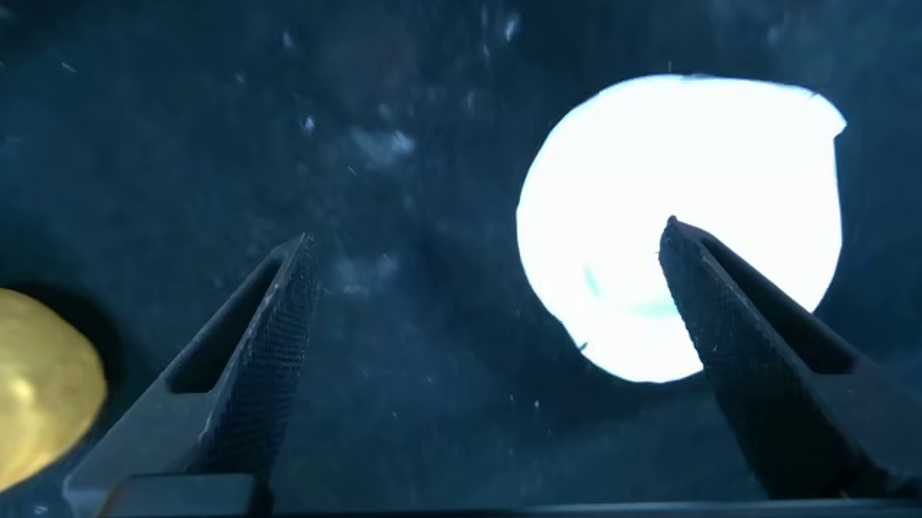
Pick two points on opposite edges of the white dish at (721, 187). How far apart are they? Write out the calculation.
Real size ≈ 10.9 cm
Opposite edges: (516, 225), (841, 233)
Size in the image = √((841 - 516)² + (233 - 225)²) = 325 px
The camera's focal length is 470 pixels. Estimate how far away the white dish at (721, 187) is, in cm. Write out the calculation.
Distance = focal length · real size / size in the image = 470 · 10.9 / 325 = 15.8 cm
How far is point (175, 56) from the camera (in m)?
0.16
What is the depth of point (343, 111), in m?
0.17
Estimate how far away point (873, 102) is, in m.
0.17
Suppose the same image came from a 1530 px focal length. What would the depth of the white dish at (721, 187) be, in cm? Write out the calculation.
Distance = focal length · real size / size in the image = 1530 · 10.9 / 325 = 51.3 cm
